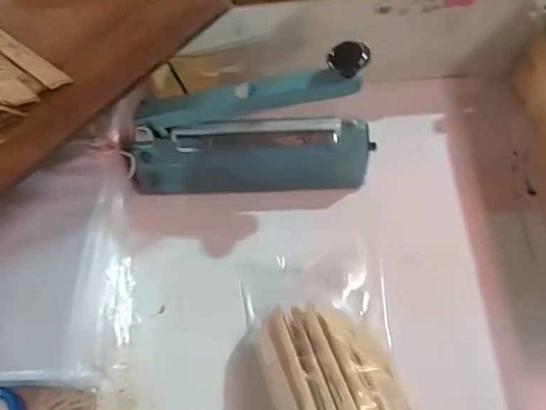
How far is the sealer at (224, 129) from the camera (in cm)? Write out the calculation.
Opposite edges: (126, 151), (372, 143)
Actual size ≈ 30.9 cm
Apparent size = √((372 − 126)² + (151 − 143)²) = 246 px
Focal length ≈ 460 px
Distance = focal length × actual size / apparent size = 460 × 30.9 / 246 = 57.8 cm
